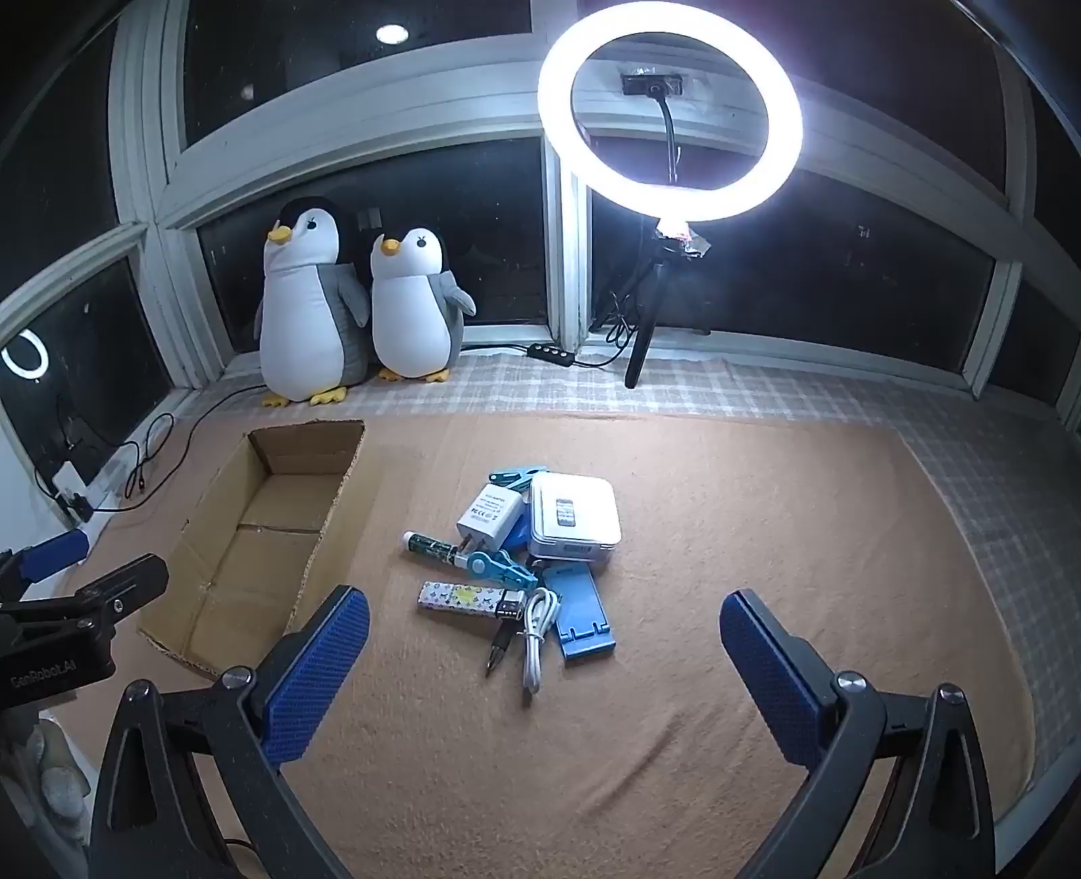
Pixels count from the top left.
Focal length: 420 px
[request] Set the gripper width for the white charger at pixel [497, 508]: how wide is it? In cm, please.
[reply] 3.7 centimetres.
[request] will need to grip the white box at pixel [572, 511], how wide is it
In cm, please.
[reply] 7.0 centimetres.
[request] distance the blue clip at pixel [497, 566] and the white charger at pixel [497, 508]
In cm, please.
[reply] 5.0 centimetres.
